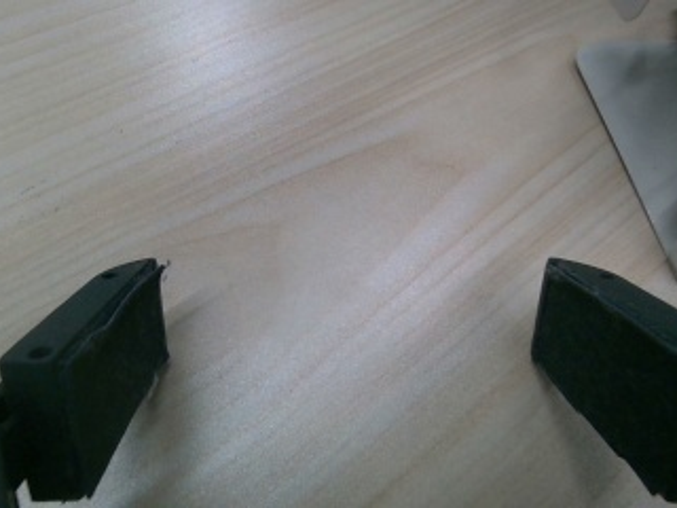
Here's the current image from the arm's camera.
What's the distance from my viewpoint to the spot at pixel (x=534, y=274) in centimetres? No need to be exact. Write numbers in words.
twelve centimetres
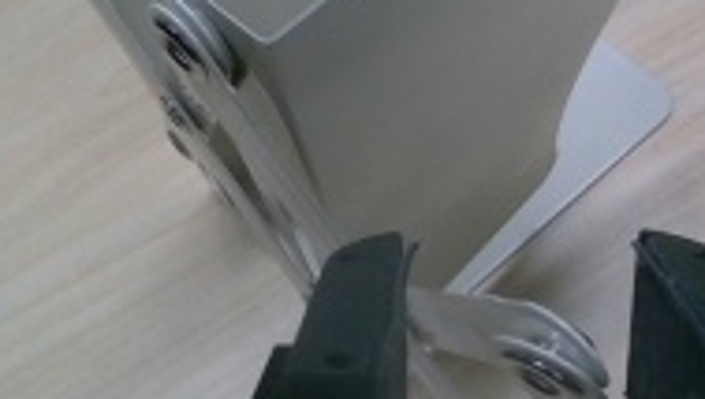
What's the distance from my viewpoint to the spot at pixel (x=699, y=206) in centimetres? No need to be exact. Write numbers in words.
twenty-five centimetres
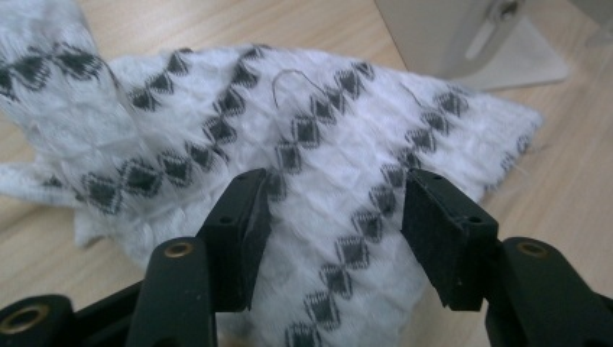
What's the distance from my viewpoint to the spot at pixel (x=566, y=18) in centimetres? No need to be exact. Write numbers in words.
nineteen centimetres
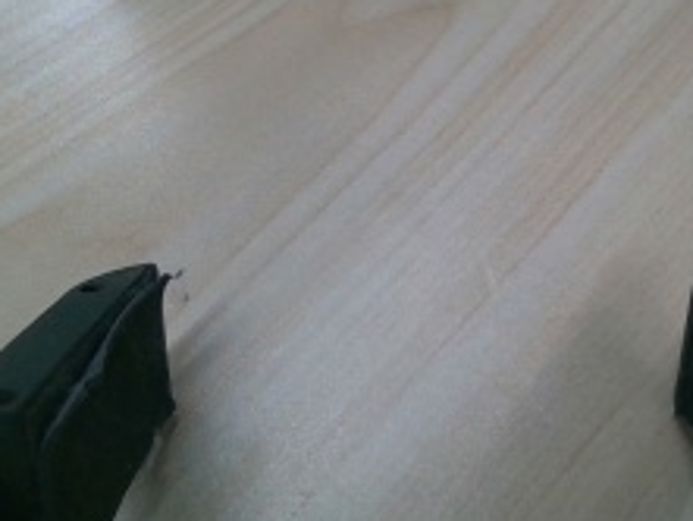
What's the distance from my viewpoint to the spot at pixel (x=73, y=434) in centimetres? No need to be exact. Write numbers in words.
six centimetres
